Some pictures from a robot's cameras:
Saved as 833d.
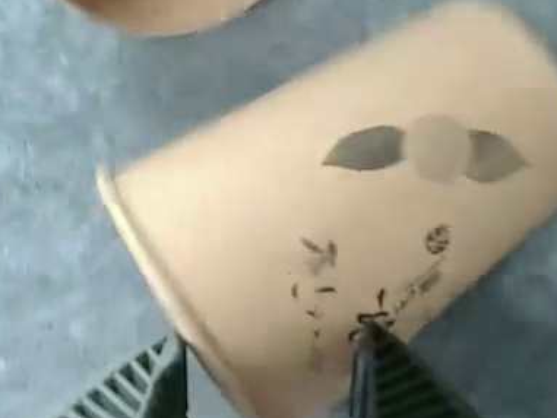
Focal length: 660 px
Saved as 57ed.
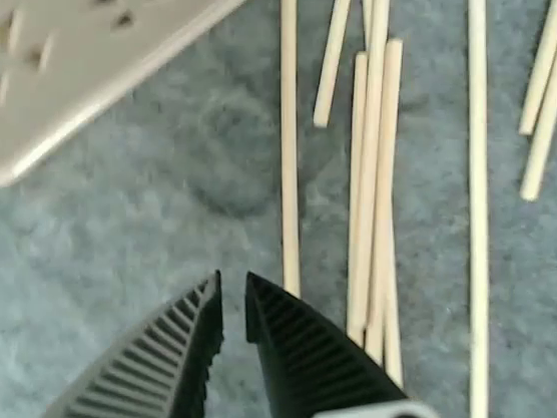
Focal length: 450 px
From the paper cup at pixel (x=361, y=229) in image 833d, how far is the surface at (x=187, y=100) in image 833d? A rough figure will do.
The distance separating the paper cup at pixel (x=361, y=229) in image 833d and the surface at (x=187, y=100) in image 833d is roughly 7 centimeters.
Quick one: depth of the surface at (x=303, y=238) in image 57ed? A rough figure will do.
The estimated depth of the surface at (x=303, y=238) in image 57ed from the camera is 17 centimeters.
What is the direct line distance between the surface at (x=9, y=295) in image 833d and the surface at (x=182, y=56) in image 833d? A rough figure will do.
Between the surface at (x=9, y=295) in image 833d and the surface at (x=182, y=56) in image 833d, the distance is 8 centimeters.
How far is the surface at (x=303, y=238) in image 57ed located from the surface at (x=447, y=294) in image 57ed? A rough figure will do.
In the real scene, the surface at (x=303, y=238) in image 57ed and the surface at (x=447, y=294) in image 57ed are separated by 6 centimeters, point to point.
